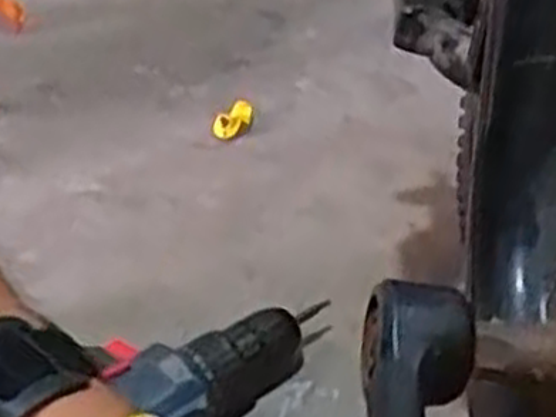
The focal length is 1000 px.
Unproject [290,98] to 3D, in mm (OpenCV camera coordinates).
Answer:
(12, -98, 894)

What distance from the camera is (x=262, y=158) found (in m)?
0.833

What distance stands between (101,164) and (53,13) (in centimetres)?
36.8

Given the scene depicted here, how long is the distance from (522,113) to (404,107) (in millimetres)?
594

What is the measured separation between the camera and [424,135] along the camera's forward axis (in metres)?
0.823

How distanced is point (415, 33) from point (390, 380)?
266 millimetres

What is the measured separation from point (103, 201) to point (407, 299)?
604 mm

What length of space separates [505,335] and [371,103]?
2.146 ft

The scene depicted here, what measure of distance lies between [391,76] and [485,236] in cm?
67.0

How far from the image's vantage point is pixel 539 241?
0.925 feet

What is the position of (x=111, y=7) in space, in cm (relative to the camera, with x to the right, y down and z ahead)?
(-18.5, -22.6, 114.6)

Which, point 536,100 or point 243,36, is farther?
point 243,36

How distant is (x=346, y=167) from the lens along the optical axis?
802mm

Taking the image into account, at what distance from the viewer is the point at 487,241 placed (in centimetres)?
27.5

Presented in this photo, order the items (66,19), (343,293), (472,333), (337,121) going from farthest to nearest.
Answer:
(66,19), (337,121), (343,293), (472,333)

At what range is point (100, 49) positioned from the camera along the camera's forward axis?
1.057 m

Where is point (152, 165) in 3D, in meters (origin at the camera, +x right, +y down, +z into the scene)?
(-0.103, -0.036, 0.855)

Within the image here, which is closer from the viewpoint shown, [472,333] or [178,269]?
[472,333]

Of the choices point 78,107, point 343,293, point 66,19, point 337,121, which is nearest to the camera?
point 343,293

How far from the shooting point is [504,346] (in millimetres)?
235

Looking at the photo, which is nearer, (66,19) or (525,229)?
(525,229)

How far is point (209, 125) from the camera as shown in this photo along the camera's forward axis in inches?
34.60

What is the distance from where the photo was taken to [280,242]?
2.466 ft
